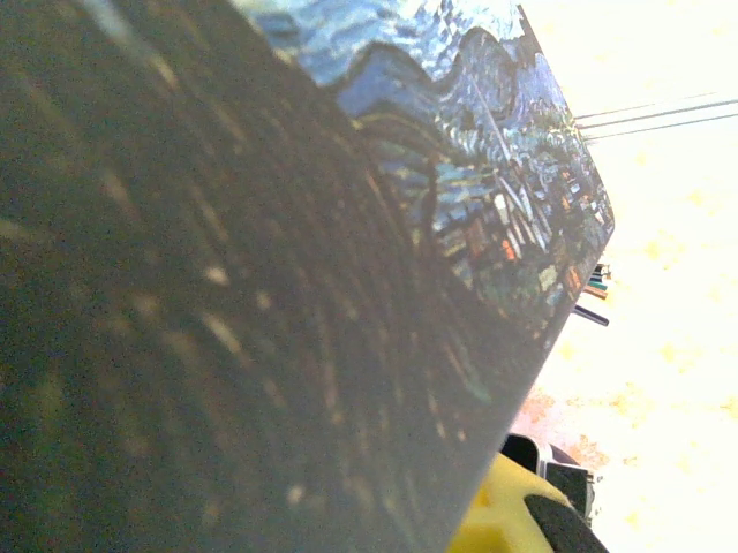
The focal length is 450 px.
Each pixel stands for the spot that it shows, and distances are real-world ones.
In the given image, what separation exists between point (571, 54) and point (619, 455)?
0.523 meters

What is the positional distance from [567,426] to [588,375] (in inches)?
3.02

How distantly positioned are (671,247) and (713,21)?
0.276m

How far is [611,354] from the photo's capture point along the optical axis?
2.033 ft

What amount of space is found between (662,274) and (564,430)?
0.835 ft

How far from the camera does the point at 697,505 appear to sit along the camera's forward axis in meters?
0.543

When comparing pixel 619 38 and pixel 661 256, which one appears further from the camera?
pixel 661 256

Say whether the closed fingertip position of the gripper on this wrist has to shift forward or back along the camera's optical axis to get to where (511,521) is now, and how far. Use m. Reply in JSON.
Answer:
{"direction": "back", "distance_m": 0.037}

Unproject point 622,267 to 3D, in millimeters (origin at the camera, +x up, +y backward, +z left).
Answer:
(14, -644, -370)

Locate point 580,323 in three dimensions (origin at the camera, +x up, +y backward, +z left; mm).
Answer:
(-65, -646, -311)

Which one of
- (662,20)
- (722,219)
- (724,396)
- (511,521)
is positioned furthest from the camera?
(722,219)

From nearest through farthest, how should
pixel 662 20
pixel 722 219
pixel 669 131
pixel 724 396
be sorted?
pixel 662 20
pixel 724 396
pixel 722 219
pixel 669 131

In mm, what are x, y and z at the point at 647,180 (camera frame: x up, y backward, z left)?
(143, -660, -417)

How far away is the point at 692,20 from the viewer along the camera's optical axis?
520 mm

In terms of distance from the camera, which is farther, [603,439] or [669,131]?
[669,131]

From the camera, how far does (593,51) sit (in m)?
0.570

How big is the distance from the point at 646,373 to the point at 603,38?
432mm

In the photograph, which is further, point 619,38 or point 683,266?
point 683,266

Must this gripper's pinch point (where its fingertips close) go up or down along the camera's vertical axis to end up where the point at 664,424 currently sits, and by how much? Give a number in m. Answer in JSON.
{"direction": "down", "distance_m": 0.154}

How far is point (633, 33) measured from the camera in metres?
0.542

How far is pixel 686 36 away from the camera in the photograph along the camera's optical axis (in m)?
0.542

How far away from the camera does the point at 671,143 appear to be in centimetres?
66.0

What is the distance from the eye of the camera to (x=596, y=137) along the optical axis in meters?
0.691

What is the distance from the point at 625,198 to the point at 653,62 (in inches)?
7.19

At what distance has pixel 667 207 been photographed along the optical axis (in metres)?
0.641

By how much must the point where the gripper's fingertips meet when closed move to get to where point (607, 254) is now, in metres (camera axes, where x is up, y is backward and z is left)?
(0.069, -0.563, -0.354)

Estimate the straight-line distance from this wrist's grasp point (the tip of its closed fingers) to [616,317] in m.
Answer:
0.643
